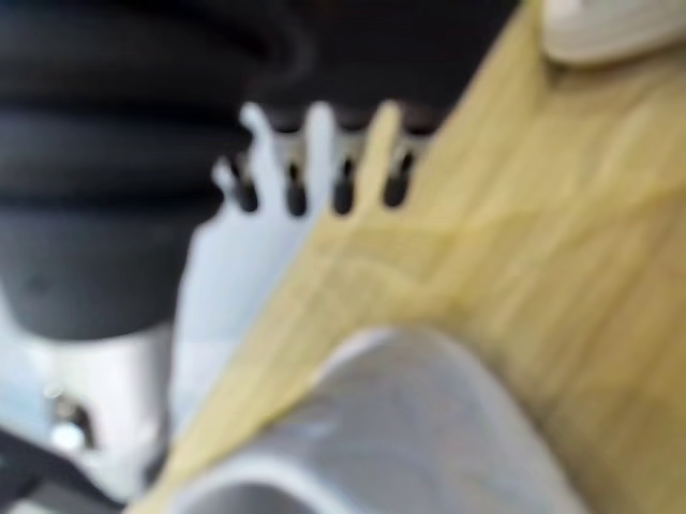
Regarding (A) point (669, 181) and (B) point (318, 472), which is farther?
(A) point (669, 181)

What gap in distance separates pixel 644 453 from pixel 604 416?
14mm

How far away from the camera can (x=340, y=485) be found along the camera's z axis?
8.0 cm

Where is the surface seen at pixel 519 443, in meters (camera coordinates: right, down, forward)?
(0.058, 0.052, 0.103)

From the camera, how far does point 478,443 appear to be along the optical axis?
9.9 centimetres

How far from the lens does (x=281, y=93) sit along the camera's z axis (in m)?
0.06

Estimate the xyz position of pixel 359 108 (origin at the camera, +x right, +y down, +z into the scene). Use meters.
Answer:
(0.007, -0.034, 0.069)

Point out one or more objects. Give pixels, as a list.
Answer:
- grey slipper (397, 428)

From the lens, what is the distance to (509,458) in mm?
98

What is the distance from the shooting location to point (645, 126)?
14.7 cm

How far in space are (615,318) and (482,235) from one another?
0.06m

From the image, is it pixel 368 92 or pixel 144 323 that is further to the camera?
pixel 144 323

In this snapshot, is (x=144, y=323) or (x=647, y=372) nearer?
(x=144, y=323)

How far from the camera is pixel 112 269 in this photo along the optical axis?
0.242 ft

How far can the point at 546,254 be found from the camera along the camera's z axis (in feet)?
0.47

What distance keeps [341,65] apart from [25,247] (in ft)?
0.23

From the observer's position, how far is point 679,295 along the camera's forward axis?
0.381 feet

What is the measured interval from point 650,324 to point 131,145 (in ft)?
0.53
